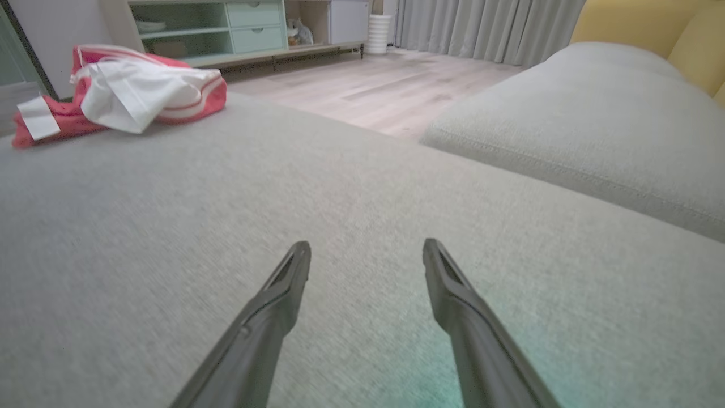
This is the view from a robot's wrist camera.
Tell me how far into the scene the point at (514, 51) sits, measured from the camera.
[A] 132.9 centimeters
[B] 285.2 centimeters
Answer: B
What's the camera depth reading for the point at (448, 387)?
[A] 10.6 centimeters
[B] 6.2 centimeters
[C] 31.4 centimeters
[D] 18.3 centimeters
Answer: A
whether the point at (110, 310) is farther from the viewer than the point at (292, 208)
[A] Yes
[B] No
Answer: B
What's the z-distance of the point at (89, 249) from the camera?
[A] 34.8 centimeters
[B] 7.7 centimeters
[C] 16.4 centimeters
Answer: C
